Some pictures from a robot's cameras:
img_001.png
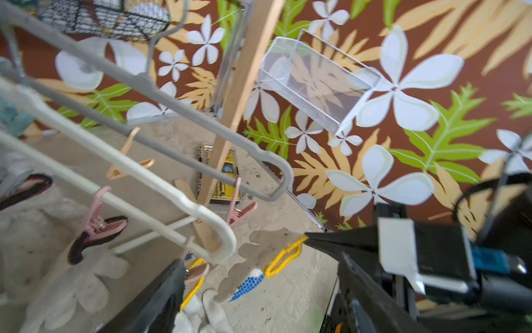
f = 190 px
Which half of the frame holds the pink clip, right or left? Left
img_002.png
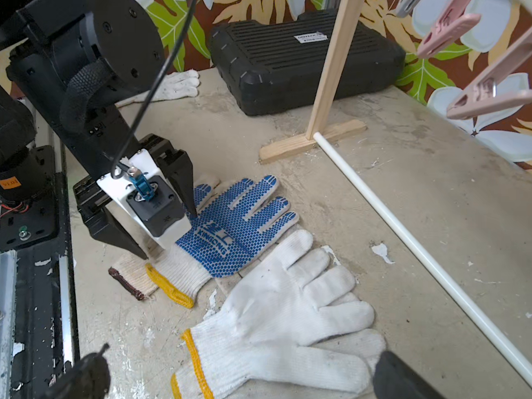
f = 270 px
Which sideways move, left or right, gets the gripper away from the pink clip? Left
